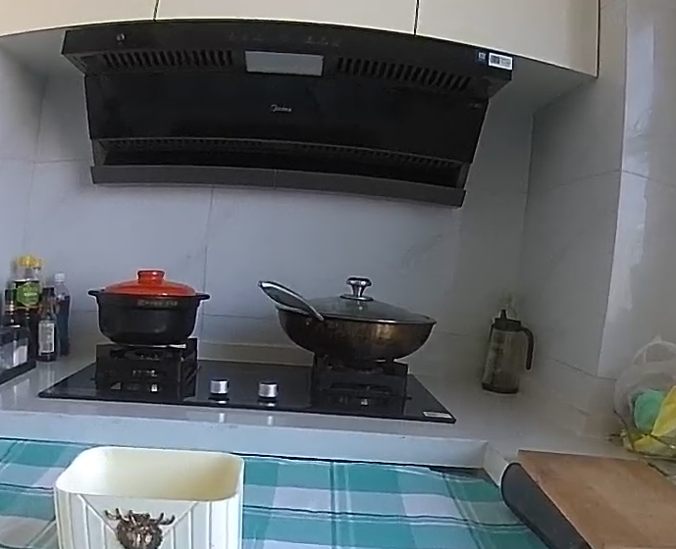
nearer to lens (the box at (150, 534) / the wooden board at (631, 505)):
the box
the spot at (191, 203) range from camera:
147.7 centimetres
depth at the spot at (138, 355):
115.6 centimetres
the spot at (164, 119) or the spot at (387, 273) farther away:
the spot at (387, 273)
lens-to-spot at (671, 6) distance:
103.3 centimetres
